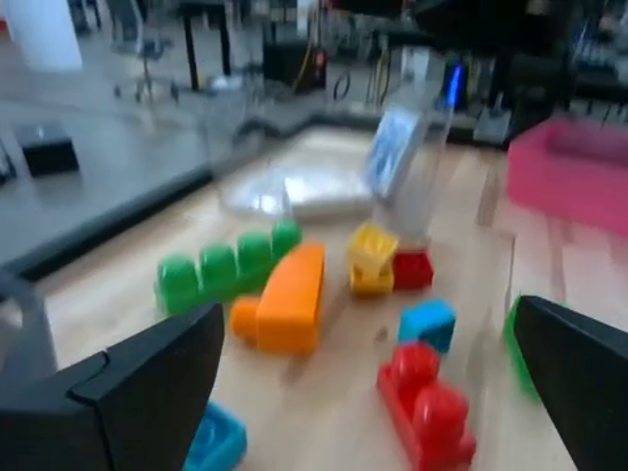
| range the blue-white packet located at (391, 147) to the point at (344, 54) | 5.1 m |
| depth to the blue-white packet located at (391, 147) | 0.5 m |
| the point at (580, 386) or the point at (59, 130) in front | The point at (580, 386) |
